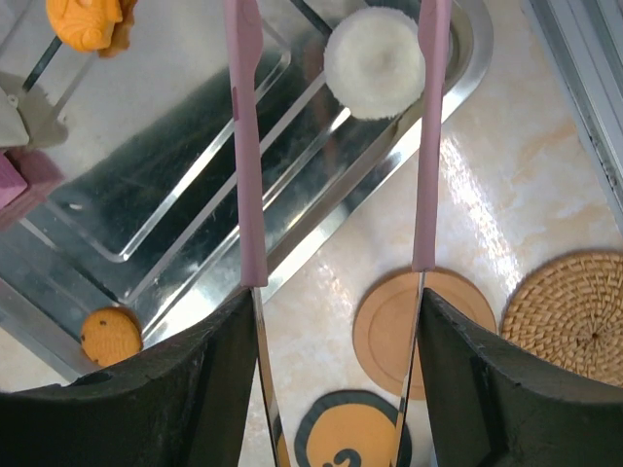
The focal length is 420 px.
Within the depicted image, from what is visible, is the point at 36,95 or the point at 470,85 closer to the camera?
the point at 470,85

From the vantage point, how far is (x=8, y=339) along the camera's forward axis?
31.6cm

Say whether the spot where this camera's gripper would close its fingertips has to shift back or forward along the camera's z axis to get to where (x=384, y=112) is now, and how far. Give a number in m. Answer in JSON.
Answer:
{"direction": "forward", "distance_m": 0.075}

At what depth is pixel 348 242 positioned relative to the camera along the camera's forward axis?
0.260 meters

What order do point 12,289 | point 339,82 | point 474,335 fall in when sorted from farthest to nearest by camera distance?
point 12,289
point 339,82
point 474,335

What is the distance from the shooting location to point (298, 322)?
10.93 inches

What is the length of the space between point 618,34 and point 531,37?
0.219 ft

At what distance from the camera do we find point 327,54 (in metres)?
0.221

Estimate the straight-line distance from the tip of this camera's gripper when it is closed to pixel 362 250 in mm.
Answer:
113

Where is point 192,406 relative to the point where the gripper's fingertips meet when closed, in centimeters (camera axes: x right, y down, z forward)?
(-3.2, 1.1, -6.7)

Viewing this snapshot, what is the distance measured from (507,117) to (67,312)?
0.311 metres

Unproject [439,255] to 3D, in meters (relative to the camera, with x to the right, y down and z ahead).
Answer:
(0.079, 0.013, 0.252)

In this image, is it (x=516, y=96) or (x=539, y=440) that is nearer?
(x=539, y=440)

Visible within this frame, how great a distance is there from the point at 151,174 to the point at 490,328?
0.230m

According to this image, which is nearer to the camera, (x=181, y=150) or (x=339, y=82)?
(x=339, y=82)

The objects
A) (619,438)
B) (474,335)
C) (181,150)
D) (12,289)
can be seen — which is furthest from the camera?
(12,289)

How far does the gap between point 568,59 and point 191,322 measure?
0.280 meters

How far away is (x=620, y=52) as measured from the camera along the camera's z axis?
23.3 cm

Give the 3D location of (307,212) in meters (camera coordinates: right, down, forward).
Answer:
(-0.002, -0.013, 0.259)

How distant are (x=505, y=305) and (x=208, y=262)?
19.0cm

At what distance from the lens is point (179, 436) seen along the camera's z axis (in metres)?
0.075

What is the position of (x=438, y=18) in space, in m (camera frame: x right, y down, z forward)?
(0.041, -0.070, 0.133)

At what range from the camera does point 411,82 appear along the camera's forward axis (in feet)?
0.684

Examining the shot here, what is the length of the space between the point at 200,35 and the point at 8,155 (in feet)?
0.482

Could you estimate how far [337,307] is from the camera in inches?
10.66

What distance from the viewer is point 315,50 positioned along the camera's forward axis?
0.235m

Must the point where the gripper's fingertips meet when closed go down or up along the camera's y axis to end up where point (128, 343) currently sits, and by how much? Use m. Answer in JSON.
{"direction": "down", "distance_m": 0.053}
